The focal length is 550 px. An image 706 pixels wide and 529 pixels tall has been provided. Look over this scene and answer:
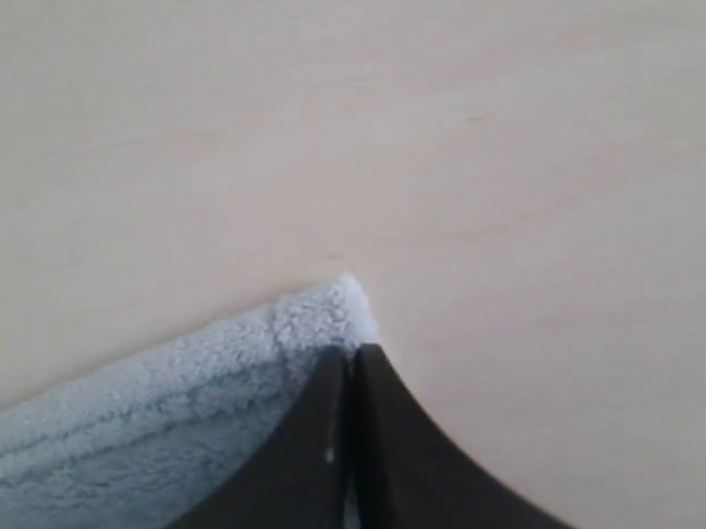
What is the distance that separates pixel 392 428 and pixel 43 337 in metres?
0.099

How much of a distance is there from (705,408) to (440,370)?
4.5 cm

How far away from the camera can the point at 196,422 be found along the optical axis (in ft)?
0.404

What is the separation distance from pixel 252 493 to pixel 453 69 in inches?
3.89

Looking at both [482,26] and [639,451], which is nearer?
[639,451]

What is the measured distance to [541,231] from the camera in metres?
0.112

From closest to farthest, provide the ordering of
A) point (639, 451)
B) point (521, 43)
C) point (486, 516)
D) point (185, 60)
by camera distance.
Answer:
point (486, 516) → point (639, 451) → point (521, 43) → point (185, 60)

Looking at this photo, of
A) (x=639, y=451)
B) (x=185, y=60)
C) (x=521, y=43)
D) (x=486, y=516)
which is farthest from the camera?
(x=185, y=60)

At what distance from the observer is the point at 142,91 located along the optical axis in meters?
0.150

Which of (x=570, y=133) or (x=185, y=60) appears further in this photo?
(x=185, y=60)

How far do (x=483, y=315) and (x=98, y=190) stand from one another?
103 mm

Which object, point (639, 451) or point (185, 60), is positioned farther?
point (185, 60)

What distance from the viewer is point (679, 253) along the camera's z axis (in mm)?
104

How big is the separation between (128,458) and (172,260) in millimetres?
45

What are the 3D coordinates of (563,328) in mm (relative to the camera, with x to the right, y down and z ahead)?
(40, 12, 106)

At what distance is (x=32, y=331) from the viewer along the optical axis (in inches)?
5.54

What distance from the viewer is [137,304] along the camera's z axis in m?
0.134

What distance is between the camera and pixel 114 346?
0.133 metres

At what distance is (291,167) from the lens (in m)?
0.131

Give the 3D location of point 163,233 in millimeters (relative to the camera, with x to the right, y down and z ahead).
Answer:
(-46, -8, 137)

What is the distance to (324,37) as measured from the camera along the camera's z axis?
13.8cm

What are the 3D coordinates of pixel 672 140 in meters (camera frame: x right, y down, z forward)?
(0.063, -0.024, 0.109)
